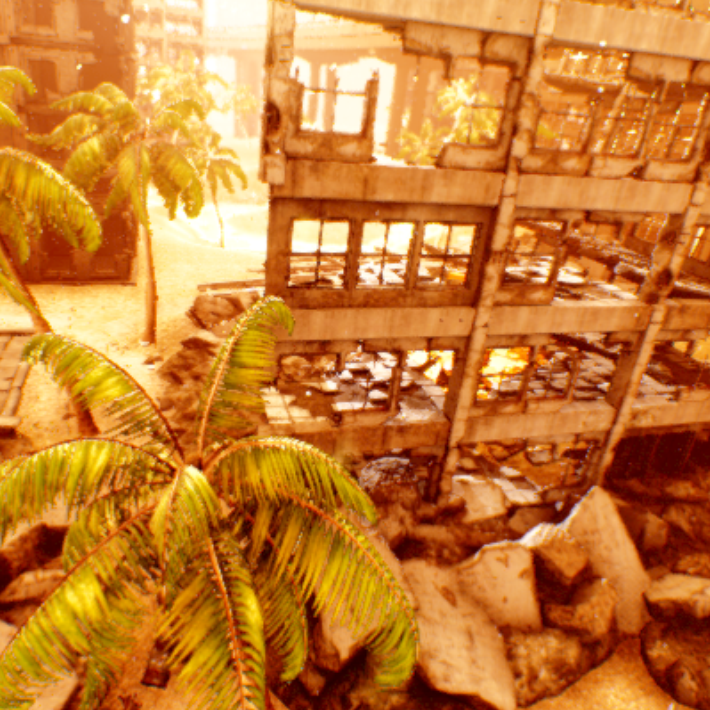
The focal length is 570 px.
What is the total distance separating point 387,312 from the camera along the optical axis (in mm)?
12368

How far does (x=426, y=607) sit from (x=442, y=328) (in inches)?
244

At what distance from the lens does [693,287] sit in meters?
16.1

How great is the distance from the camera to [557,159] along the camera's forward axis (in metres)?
12.2

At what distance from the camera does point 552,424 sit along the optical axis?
1553 centimetres

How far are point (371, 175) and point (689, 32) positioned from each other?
7.24m

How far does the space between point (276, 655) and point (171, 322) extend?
18545mm

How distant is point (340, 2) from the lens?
9.35m

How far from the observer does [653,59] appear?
38.8ft

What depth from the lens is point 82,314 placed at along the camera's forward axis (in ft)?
93.0

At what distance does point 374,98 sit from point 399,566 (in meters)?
9.92

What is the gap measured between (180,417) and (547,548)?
473 inches

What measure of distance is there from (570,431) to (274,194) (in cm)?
1036

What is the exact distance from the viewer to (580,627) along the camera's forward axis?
1346 cm

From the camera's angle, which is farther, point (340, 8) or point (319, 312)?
point (319, 312)

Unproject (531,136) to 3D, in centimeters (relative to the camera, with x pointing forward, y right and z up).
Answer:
(1172, 357, 454)

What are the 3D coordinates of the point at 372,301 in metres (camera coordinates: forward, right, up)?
(12.28, 0.34, 1.20)

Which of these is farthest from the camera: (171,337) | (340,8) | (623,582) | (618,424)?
(171,337)

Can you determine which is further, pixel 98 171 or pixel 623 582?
pixel 98 171

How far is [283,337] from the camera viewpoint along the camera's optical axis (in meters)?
11.8

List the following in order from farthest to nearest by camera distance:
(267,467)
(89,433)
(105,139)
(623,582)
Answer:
(105,139) > (89,433) > (623,582) > (267,467)

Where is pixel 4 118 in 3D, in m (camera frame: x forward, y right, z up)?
(14.02, -9.21, 6.23)

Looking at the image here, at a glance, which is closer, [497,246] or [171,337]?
[497,246]
